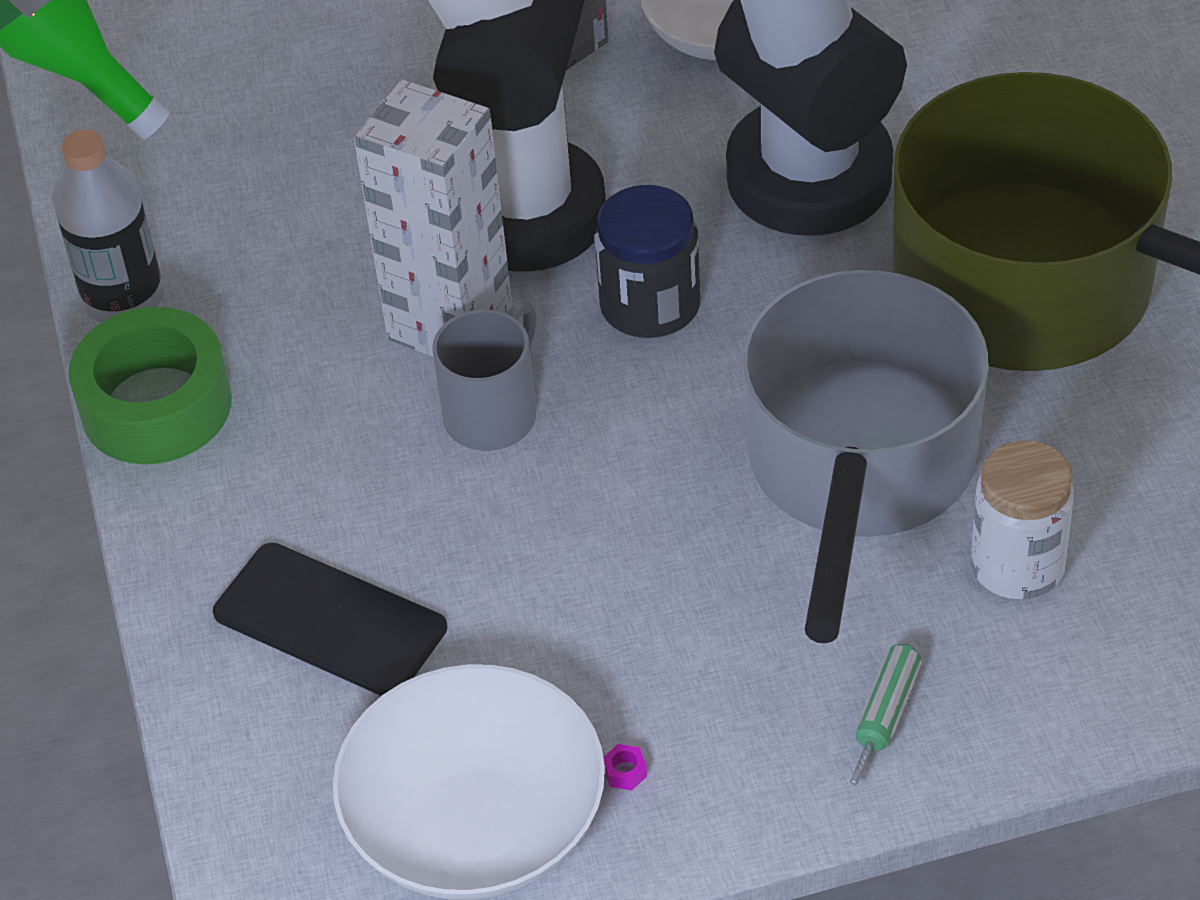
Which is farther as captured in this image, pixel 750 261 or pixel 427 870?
pixel 750 261

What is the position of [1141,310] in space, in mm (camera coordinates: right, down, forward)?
(400, -103, 2040)

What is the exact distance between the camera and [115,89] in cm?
208.9

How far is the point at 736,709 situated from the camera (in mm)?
1847

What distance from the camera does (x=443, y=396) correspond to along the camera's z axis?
1.98 meters

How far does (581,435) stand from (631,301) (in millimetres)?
108

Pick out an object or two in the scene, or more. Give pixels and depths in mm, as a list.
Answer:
- screwdriver [886, 702]: 1817 mm
- bowl [469, 781]: 1817 mm

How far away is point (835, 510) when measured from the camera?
71.54 inches

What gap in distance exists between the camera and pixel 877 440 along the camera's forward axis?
6.514 feet

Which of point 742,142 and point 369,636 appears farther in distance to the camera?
point 742,142

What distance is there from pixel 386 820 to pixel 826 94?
626 millimetres

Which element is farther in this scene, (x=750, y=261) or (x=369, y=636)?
(x=750, y=261)

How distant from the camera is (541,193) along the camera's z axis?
2.09m

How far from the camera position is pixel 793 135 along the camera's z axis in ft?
6.82

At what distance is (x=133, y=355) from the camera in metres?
2.06

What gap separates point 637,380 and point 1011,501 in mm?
341

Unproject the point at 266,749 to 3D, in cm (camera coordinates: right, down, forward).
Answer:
(-22.3, 20.0, 184.7)

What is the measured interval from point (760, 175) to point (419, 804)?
0.59 meters
